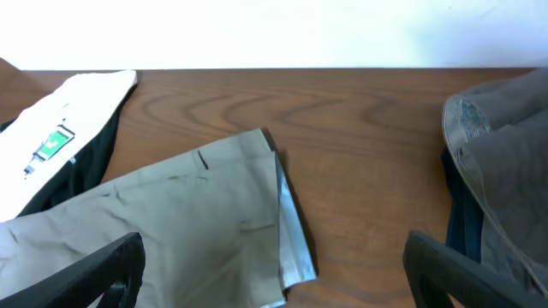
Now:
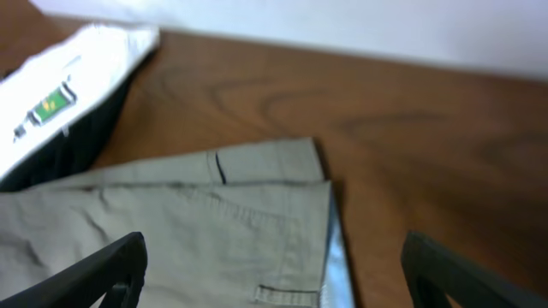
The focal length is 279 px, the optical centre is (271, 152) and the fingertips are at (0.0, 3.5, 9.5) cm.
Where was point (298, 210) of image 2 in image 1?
[257, 173]
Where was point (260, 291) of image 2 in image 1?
[242, 224]
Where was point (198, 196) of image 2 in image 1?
[190, 180]
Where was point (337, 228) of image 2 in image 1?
[284, 179]
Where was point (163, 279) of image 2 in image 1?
[175, 237]
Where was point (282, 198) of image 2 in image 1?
[246, 168]
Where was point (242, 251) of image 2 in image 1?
[226, 207]
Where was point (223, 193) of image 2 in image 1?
[207, 175]
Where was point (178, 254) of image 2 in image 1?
[183, 221]
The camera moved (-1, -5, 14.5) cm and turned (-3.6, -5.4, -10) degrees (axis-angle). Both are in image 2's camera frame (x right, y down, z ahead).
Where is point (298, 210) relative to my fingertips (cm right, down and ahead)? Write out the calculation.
Same point in image 1: (257, 173)
Lens distortion: small
Without the rotation = (257, 173) rotated by (3.6, 5.4, 10) degrees = (281, 155)
Parallax in y = 155 - 210 = -55 px
Pixels from centre = 155 - 152 = 3 px
Depth = (focal length × move down - pixels from centre × move ahead) / parallax = (279 × (-5) - 3 × 14.5) / (-55) = (-1395 - 43.5) / (-55) = -1438.5 / (-55) = 26.2 cm
Right of the camera = (x - centre x) × depth / focal length = (298 - 271) × 26.2 / 279 = 2.5 cm
Down from the camera = (y - centre y) × depth / focal length = (210 - 152) × 26.2 / 279 = 5.4 cm
Offset = (right, down, depth) - fingertips = (2.5, 5.4, 26.2) - (0.0, 3.5, 9.5) = (2.5, 1.9, 16.7) cm
Between the fingers? no
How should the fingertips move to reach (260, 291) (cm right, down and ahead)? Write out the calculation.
Same point in image 1: (242, 224)
Lens distortion: small
Without the rotation = (242, 224) rotated by (3.6, 5.4, 10) degrees = (258, 201)
Parallax in y = 201 - 291 = -90 px
Pixels from centre = 201 - 152 = 49 px
Depth = (focal length × move down - pixels from centre × move ahead) / parallax = (279 × (-5) - 49 × 14.5) / (-90) = (-1395 - 710.5) / (-90) = -2105.5 / (-90) = 23.4 cm
Right of the camera = (x - centre x) × depth / focal length = (260 - 271) × 23.4 / 279 = -0.9 cm
Down from the camera = (y - centre y) × depth / focal length = (291 - 152) × 23.4 / 279 = 11.7 cm
Offset = (right, down, depth) - fingertips = (-0.9, 11.7, 23.4) - (0.0, 3.5, 9.5) = (-0.9, 8.2, 13.9) cm
Between the fingers? no
